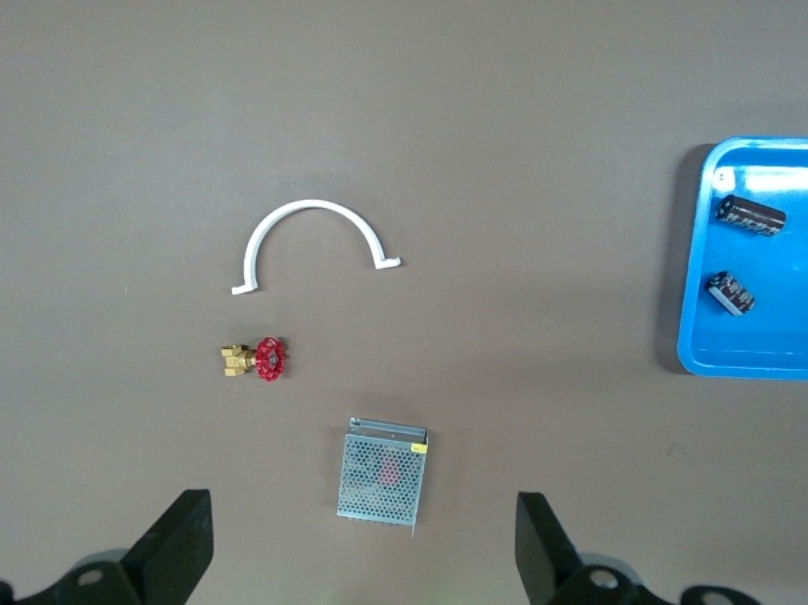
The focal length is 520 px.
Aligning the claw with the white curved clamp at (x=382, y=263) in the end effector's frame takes 0.7 cm to the left and 9.6 cm up.
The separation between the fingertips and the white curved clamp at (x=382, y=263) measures 44.6 cm.
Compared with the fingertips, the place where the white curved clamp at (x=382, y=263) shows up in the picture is higher.
